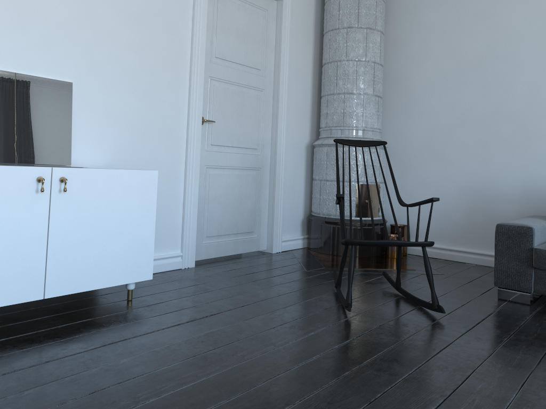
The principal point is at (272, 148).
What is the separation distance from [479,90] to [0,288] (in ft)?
12.8

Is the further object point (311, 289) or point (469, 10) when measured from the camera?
point (469, 10)

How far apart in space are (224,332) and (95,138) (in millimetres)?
1505

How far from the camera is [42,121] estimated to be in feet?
8.81

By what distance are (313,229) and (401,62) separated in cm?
190

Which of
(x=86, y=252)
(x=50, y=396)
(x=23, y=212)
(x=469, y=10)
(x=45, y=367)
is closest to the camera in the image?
(x=50, y=396)

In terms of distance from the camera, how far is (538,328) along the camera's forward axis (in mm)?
2426

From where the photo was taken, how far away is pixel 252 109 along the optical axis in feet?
13.7

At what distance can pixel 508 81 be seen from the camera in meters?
4.08

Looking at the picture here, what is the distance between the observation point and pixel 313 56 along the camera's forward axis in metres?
4.79

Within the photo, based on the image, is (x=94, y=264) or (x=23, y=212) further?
(x=94, y=264)

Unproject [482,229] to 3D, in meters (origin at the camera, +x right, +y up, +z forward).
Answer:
(1.85, -0.71, 4.14)

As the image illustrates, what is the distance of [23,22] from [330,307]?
2.36 metres

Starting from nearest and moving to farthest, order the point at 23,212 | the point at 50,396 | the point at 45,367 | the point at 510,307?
the point at 50,396 < the point at 45,367 < the point at 23,212 < the point at 510,307

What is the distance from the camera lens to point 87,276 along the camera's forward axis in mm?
2339

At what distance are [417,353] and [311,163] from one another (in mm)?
2859

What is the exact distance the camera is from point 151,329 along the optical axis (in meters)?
2.17

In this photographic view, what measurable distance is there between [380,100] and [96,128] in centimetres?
271

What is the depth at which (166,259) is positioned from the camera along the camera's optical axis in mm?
3387

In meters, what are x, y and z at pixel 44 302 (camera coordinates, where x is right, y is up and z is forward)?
(-1.22, -0.83, 2.51)

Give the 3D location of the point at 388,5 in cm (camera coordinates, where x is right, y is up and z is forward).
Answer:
(120, 148, 486)

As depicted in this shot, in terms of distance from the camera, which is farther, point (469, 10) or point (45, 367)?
point (469, 10)

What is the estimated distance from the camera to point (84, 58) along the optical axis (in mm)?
2911
